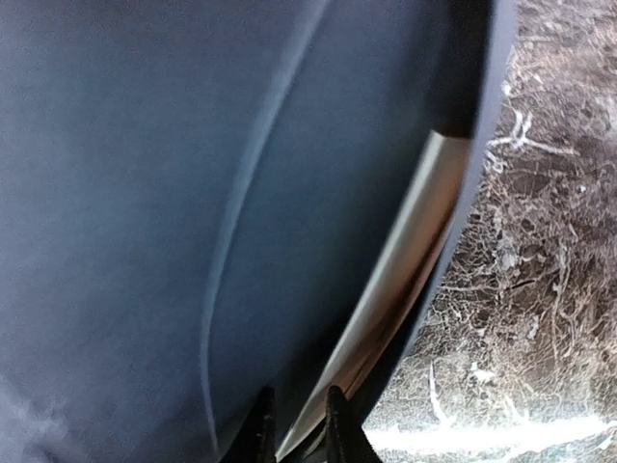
the point at <474, 351> depth (from camera) (cm) ... 19.4
measured depth of the point at <576, 156> (cm) ... 17.6
lens-to-point at <492, 153> distance (cm) ... 21.4
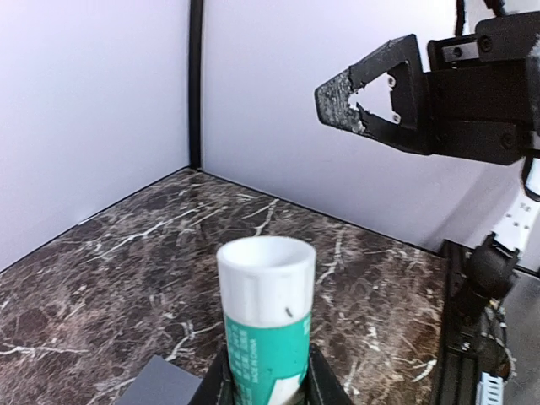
the point at <333, 285> depth (from camera) (cm) ... 46.1
measured depth of the point at <278, 229> (cm) ... 58.7
lens-to-point at <424, 288> distance (cm) ... 45.6
